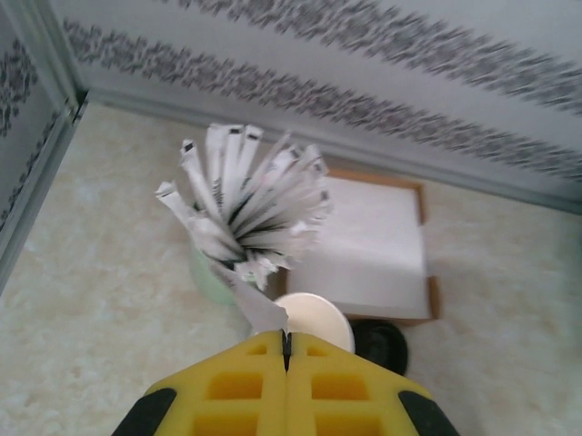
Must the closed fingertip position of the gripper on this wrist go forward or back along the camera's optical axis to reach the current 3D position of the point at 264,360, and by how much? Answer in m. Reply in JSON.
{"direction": "back", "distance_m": 0.018}

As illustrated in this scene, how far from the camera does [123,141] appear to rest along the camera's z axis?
1.741 feet

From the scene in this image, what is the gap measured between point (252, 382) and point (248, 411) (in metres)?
0.01

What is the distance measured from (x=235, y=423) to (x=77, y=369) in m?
0.43

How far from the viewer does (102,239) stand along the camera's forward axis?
46.7 centimetres

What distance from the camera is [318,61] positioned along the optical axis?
19.06 inches

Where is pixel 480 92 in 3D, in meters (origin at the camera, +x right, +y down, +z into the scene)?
(0.276, -0.182, 0.499)

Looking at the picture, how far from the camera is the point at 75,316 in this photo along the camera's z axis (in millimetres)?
425

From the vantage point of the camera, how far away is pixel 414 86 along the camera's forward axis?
503 millimetres

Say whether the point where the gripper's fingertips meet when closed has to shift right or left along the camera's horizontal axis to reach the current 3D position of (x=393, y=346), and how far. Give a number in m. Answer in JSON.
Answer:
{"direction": "right", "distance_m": 0.140}

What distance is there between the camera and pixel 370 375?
7.0 centimetres

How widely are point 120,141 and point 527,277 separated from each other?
2.249 ft

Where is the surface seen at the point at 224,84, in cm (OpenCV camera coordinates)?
(-9.2, -20.7, 53.7)

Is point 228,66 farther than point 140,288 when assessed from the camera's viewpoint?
Yes

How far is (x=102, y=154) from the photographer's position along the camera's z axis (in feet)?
1.69

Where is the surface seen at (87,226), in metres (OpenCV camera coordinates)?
(-0.261, 0.007, 0.470)

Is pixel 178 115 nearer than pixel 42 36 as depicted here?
No

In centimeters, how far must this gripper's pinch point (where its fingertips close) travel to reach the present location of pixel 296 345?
1.3

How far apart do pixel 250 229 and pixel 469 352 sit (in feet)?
1.23

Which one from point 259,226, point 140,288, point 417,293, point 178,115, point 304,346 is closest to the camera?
point 304,346

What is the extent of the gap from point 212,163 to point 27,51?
347mm

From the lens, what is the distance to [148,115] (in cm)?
55.8

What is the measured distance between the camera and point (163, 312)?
448 mm

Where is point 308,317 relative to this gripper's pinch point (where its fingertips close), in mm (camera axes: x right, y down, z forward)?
(21, 55, 237)

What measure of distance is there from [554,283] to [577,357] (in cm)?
11.5

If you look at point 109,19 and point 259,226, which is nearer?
point 259,226

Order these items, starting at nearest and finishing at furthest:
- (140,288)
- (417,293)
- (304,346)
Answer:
(304,346)
(140,288)
(417,293)
